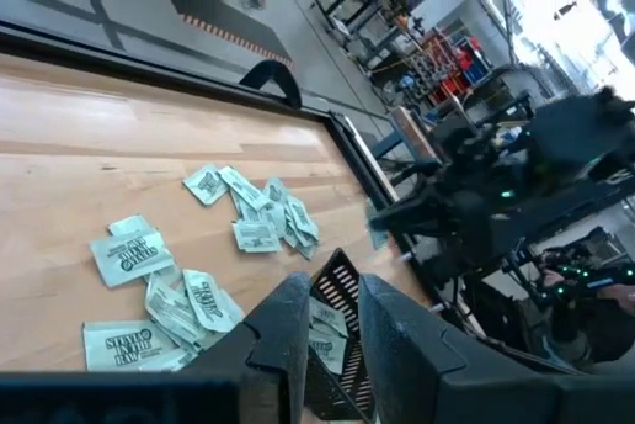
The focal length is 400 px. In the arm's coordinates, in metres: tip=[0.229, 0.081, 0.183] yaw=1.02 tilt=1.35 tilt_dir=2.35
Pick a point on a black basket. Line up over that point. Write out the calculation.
Black basket: at (339, 395)
Going straight down, the gripper lands: below the image
Offset right in the image ≈ 0.178 m
Offset up in the image ≈ 0.093 m
Image right, in the arm's axes = (cos(yaw), sin(yaw)) = (cos(1.02), sin(1.02)) = (0.523, 0.852)
Image up, in the arm's axes = (-sin(yaw), cos(yaw)) = (-0.852, 0.523)
Move = offset right * image right + offset up * image up = 0.178 * (0.523, 0.852) + 0.093 * (-0.852, 0.523) = (0.014, 0.200) m
Goal = tip + move = (0.229, 0.081) + (0.014, 0.200) = (0.243, 0.281) m
Length of the move = sqrt(0.014^2 + 0.200^2) = 0.200 m
Lined up before moving (within 0.02 m)? 0.200 >= 0.02, so no
